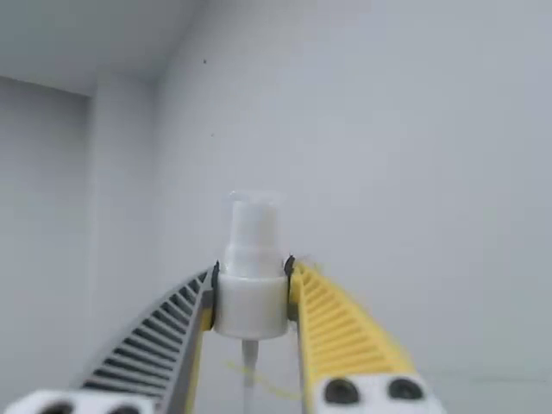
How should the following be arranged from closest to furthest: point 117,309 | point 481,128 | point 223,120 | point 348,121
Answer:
point 481,128 → point 348,121 → point 223,120 → point 117,309

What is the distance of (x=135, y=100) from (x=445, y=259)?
1531 millimetres

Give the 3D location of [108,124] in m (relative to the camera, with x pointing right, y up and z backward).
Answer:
(-0.656, 0.320, -1.633)

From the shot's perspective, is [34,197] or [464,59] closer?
[464,59]

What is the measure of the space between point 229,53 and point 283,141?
407 mm

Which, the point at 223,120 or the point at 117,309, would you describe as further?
the point at 117,309

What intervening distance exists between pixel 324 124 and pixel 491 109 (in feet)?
1.028

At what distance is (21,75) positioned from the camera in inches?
62.49

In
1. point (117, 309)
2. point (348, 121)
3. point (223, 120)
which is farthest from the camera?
point (117, 309)

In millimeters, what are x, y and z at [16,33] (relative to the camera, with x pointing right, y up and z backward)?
(-874, 591, -1370)

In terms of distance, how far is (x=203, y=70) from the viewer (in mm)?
1271

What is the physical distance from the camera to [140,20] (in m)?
1.383

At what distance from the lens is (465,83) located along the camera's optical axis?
506mm

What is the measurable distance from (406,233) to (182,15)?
1174mm

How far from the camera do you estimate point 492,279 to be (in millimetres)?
465

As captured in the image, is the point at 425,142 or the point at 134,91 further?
the point at 134,91

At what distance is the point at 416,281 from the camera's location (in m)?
0.553

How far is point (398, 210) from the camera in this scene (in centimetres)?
58.8

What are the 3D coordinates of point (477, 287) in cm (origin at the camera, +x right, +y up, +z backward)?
(25.8, -10.5, -48.1)

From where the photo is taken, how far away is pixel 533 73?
0.435m

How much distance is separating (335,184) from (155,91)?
127.2 cm

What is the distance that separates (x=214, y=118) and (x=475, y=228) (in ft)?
2.811

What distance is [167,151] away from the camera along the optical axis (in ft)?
5.027
